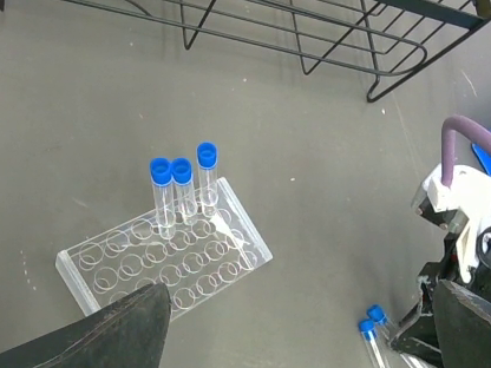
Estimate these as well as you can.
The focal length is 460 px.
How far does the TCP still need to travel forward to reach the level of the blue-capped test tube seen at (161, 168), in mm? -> 131 mm.
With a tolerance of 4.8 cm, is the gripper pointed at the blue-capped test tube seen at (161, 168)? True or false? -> False.
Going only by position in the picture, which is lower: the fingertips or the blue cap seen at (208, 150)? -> The fingertips.
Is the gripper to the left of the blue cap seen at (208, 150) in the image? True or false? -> False.
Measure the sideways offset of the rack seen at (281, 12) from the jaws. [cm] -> 2.1 cm left.
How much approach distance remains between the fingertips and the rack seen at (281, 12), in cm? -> 41.1 cm.
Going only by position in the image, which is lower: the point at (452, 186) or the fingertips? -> The fingertips.
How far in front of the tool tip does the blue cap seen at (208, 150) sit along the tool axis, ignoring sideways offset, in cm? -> 15.5 cm.
